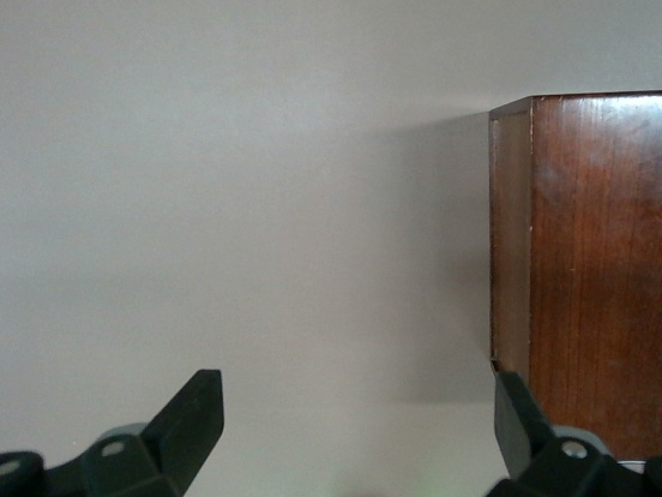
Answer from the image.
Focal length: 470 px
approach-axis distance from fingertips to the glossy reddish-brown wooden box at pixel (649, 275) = 0.245 metres
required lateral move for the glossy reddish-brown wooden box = Right
